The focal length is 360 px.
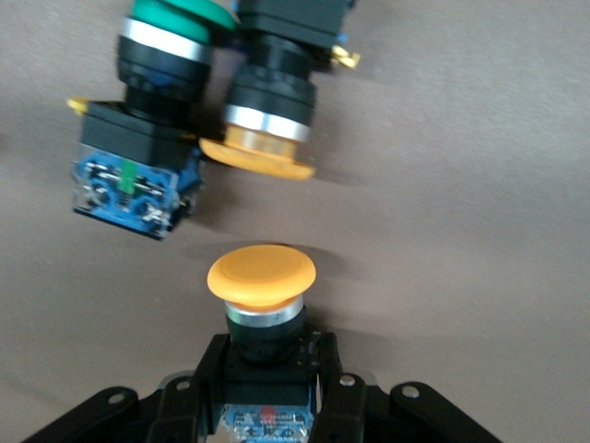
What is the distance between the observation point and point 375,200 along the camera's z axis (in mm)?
143

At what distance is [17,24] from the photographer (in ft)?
0.442

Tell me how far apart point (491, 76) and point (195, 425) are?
147mm

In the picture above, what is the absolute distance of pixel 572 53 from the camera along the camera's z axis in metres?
0.125

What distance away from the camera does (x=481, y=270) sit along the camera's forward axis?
148 millimetres

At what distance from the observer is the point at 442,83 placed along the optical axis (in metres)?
0.130

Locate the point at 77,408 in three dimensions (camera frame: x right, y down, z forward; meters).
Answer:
(-0.064, 0.054, 0.104)

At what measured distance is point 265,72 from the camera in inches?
4.16

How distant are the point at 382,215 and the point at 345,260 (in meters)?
0.024

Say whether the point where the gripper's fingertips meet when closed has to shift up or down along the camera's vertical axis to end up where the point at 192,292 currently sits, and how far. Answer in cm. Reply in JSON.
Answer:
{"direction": "up", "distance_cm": 2.9}

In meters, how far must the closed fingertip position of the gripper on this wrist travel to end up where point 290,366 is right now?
0.035

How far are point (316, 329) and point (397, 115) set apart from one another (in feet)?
0.317

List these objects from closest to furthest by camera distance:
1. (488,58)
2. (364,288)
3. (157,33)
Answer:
(157,33)
(488,58)
(364,288)

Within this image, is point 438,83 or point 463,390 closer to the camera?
point 438,83

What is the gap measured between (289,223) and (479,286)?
0.278 ft

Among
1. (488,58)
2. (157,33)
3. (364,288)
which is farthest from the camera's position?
(364,288)

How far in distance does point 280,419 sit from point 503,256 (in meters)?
0.110

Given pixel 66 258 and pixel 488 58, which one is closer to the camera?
pixel 488 58

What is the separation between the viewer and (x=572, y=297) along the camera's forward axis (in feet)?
0.486

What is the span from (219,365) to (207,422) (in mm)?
20

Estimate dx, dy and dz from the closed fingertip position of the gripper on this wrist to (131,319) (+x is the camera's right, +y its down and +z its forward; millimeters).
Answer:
(-66, -15, 1)

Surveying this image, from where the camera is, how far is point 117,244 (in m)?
0.156

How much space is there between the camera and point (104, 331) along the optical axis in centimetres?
16.8

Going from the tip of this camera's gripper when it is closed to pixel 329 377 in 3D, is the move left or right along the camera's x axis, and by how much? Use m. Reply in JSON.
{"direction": "right", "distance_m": 0.022}

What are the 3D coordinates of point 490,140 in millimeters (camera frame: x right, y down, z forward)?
(73, -31, 134)

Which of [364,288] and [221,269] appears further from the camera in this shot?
[364,288]

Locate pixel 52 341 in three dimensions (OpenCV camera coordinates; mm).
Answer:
(-119, 57, 171)
